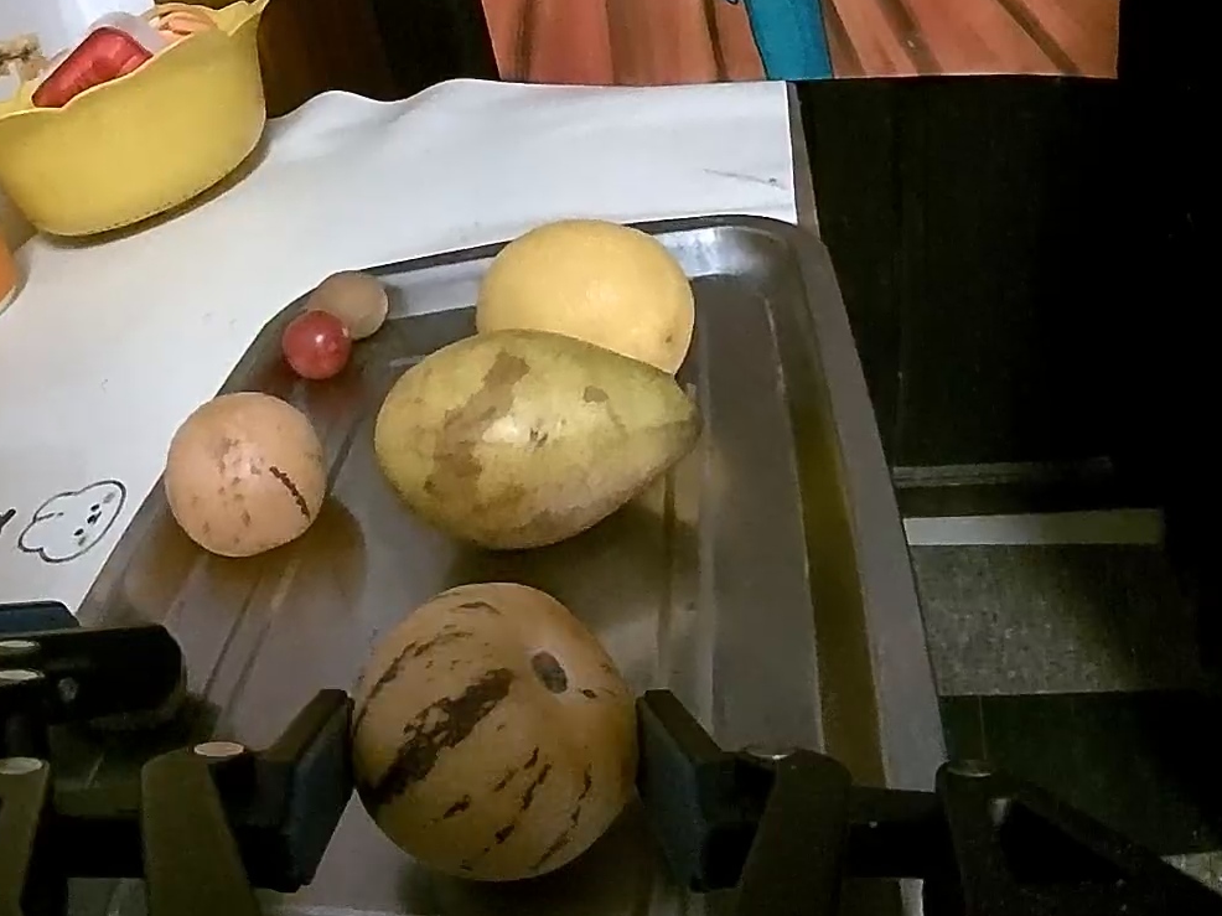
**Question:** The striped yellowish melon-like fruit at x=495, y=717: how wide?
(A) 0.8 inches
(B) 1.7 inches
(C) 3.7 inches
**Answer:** (B)

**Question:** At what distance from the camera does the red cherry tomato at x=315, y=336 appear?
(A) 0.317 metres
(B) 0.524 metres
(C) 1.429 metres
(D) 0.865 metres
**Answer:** (A)

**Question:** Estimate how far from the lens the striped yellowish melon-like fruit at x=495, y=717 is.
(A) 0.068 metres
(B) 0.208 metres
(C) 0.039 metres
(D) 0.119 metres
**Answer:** (D)

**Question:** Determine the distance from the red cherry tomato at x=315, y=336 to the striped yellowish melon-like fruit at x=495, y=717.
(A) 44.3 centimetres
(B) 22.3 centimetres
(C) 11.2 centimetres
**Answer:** (B)

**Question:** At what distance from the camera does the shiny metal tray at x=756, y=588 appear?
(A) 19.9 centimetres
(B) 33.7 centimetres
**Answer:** (A)

